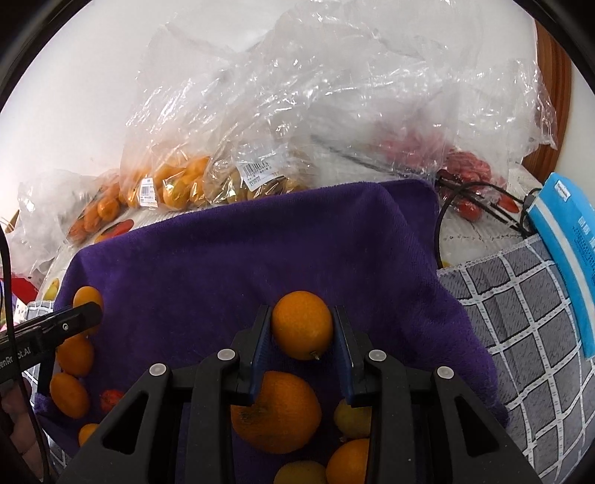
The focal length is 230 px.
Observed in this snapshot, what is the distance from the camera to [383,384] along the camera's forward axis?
6.2 cm

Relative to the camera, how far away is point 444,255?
0.150m

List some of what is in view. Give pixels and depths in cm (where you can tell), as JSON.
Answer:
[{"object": "rounder orange", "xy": [302, 325], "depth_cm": 10.0}, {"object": "black cable", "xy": [440, 216]}, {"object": "clear bag", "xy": [464, 167]}, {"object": "yellowish fruit", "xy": [351, 416], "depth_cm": 7.6}, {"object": "larger mandarin", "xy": [277, 411], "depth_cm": 7.5}, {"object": "blue packet", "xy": [569, 256]}]

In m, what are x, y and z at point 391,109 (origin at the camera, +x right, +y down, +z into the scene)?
(0.065, -0.106, 0.135)

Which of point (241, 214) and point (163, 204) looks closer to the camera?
point (241, 214)

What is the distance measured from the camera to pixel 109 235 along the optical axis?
0.783 ft

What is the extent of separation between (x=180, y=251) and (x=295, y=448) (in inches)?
6.67

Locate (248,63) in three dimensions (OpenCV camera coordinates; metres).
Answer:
(-0.056, -0.200, 0.175)

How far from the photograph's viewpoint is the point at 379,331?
4.68 inches

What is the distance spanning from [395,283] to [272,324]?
0.228 ft

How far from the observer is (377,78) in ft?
0.381

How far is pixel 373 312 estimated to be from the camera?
12.6 cm

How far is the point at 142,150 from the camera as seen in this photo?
225mm

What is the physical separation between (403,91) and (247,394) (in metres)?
0.190

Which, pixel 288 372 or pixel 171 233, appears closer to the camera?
pixel 288 372

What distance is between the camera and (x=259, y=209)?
0.164 meters

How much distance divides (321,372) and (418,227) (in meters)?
0.126

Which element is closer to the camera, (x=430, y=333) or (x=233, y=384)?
(x=233, y=384)
